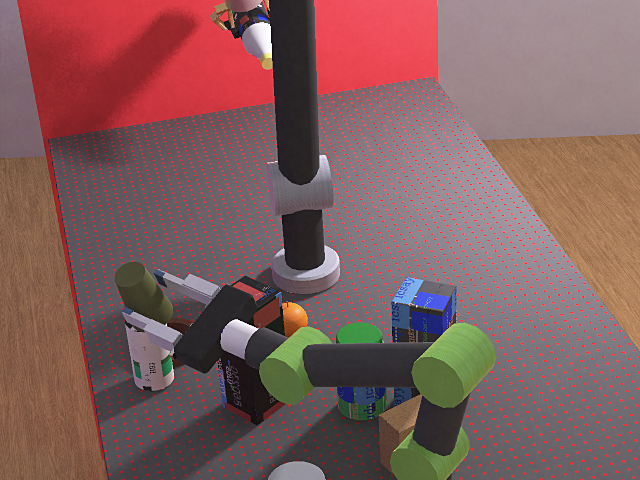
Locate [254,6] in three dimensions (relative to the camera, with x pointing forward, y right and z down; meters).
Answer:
(2.544, -0.122, -0.434)

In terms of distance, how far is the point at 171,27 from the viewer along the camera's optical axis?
2792 mm

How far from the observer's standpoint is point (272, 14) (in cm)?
203.0

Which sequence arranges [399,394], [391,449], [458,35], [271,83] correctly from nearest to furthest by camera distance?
[391,449], [399,394], [271,83], [458,35]

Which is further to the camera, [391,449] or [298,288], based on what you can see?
[298,288]

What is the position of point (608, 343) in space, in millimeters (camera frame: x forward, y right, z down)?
(2168, 457, 164)

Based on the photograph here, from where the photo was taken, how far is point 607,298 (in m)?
3.78

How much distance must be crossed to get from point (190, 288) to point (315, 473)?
33.6 cm

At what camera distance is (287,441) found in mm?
2013

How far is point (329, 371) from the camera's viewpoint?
5.694ft

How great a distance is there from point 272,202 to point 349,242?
0.763ft

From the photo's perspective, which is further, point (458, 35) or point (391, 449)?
point (458, 35)

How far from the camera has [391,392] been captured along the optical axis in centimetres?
209.5

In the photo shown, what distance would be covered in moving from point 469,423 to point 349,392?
7.26 inches

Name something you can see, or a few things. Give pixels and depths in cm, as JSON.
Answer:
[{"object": "cup", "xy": [142, 293], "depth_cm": 191.6}]

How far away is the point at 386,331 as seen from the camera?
222.7cm

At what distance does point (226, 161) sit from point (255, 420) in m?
0.81

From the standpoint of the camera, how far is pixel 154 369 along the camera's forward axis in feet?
6.89
